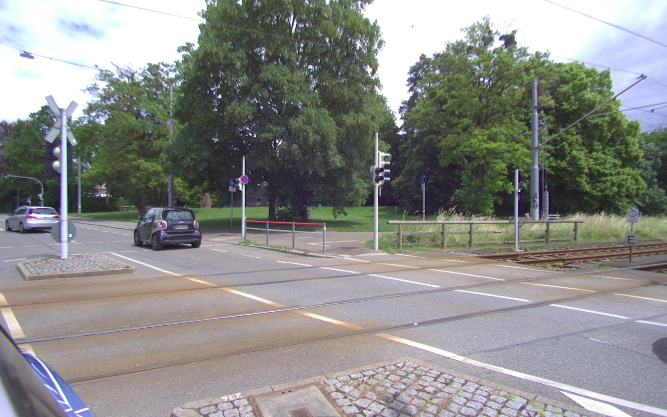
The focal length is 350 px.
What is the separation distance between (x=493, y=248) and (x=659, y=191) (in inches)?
2028

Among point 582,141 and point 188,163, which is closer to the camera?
point 188,163

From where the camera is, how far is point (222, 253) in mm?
10016

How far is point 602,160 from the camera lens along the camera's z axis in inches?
1189

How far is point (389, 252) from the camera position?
10.6m

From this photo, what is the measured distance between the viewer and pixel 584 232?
1701cm

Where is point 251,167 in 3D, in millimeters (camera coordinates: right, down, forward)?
(-4955, -2505, 22438)

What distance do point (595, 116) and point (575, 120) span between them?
1529 mm

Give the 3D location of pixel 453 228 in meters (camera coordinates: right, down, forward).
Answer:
(4.78, 0.77, 13.21)

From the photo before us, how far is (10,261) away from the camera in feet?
27.3

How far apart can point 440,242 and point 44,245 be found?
43.1ft

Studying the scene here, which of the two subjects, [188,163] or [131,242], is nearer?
[131,242]

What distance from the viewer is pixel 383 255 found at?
1006 cm

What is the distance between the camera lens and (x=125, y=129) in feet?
110

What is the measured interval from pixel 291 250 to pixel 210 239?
13.6ft

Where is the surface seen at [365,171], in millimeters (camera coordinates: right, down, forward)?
(2393, -2219, 22027)

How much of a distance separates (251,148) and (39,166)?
58.8m

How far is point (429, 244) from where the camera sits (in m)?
12.4

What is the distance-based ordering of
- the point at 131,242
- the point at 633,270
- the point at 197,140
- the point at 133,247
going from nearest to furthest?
the point at 633,270, the point at 133,247, the point at 131,242, the point at 197,140

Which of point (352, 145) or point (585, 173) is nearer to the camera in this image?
point (352, 145)

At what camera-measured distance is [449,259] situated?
9.06 meters

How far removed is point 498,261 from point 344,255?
4.01 m

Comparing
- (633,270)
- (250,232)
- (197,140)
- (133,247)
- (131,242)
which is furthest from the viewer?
(197,140)
